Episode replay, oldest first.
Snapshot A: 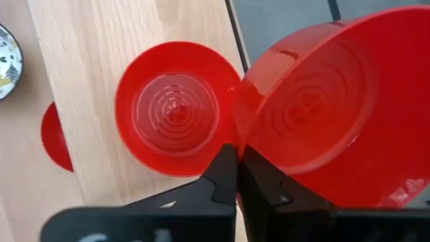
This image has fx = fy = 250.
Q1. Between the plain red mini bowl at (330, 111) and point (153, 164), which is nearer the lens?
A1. The plain red mini bowl at (330, 111), by the look of it.

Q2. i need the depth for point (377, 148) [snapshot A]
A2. The camera is 6.5 in from point (377, 148).

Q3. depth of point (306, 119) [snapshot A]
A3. Its depth is about 6.4 in.

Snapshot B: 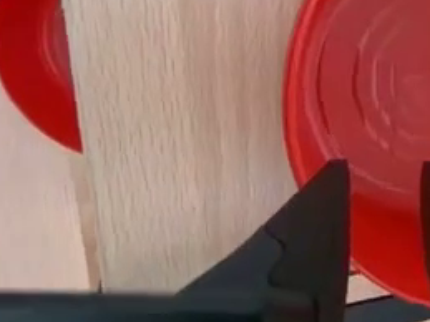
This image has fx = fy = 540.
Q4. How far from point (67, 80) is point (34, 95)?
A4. Approximately 0.8 in.

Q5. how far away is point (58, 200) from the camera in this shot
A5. Roughly 13.3 in from the viewpoint.

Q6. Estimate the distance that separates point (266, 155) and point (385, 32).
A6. Roughly 2.4 in.

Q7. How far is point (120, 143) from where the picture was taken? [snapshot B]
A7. It's 7.4 in away.

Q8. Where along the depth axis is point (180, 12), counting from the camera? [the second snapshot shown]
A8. Somewhere near 7.0 in.

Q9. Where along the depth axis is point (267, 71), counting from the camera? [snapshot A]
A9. Roughly 4.4 in from the viewpoint.

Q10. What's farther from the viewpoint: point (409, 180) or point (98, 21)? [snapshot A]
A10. Point (98, 21) lies farther out.

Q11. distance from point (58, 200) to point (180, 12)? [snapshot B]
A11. Looks like 7.5 in.

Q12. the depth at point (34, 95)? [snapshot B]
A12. Roughly 11.4 in.

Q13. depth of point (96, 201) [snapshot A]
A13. Maybe 9.4 in.

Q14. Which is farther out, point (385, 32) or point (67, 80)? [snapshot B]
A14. Point (67, 80) lies farther out.

